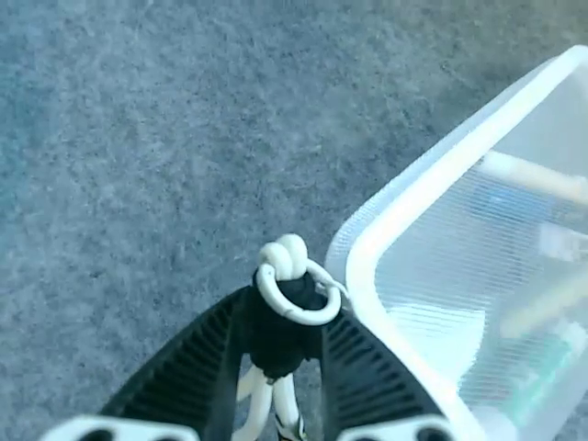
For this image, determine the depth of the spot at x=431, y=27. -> Estimated at 297 millimeters.
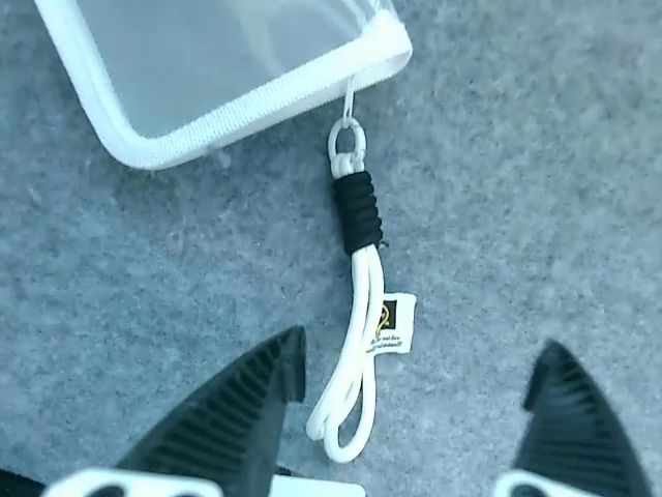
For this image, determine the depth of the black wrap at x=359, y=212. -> Estimated at 193 millimeters.
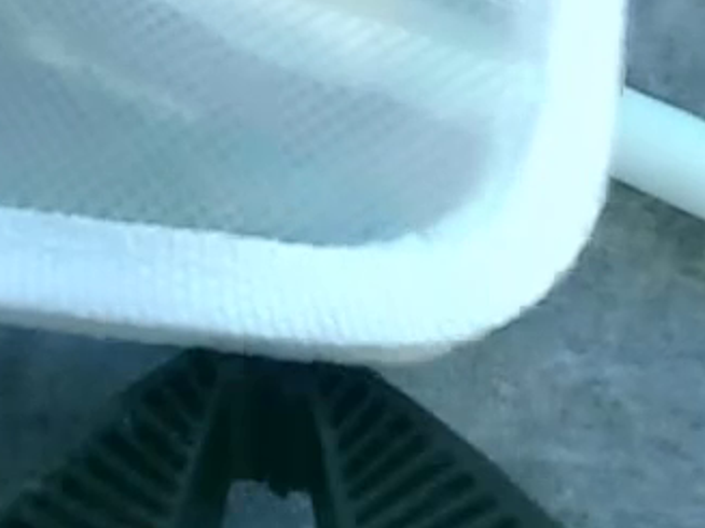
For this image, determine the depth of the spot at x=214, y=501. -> Estimated at 112 millimeters.
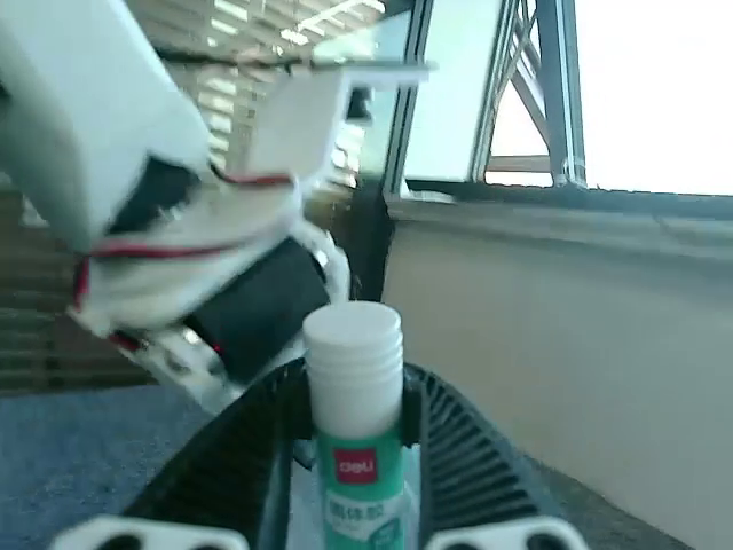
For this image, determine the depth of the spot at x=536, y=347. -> Estimated at 566 millimeters.
